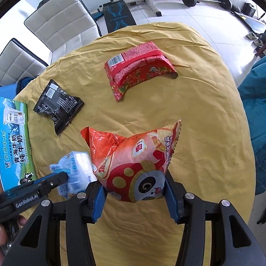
I'm trying to figure out if the orange panda snack bag located at x=134, y=158 or the point at x=44, y=70 is closer to the camera. Which?
orange panda snack bag located at x=134, y=158
Ranking the point at x=144, y=73 and the point at x=219, y=136 by distance from the camera, which comes out farther?
point at x=144, y=73
Find the distance between the point at x=231, y=138 and the camera. Use centimetres. Leave out the unit.
14.2
From where this photo was taken, how far away is the point at x=214, y=61 in centimetres? Leave out the unit.
16.1
What's the distance from my viewpoint to the point at x=141, y=127 in centimetres? Leave out the unit.
18.1
what depth is the point at x=197, y=193 at
Use centimetres. Leave out the unit.
14.9
